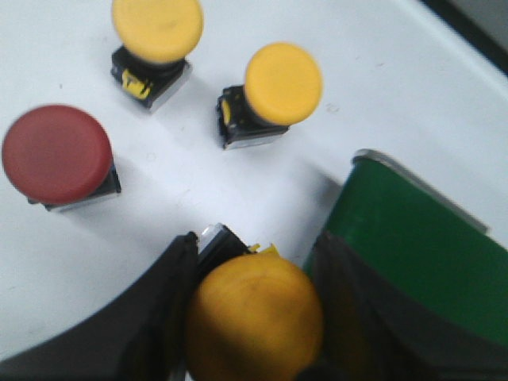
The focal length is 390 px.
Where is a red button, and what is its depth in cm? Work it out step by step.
Pixel: (57, 156)
Endpoints: (46, 105), (66, 203)
Span in pixels = √((66 − 46)² + (203 − 105)²) = 100 px
Physical span ≈ 3.9 cm
Distance from the camera = focal length × physical span / span in pixels = 390 × 3.9 / 100 = 15.2 cm
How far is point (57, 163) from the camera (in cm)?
15.0
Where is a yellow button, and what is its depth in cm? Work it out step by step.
Pixel: (159, 31)
Endpoints: (117, 31), (202, 31)
Span in pixels = 202 − 117 = 85 px
Physical span ≈ 3.5 cm
Distance from the camera = focal length × physical span / span in pixels = 390 × 3.5 / 85 = 16.1 cm
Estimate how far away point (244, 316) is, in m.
0.101
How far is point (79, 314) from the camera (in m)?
0.213
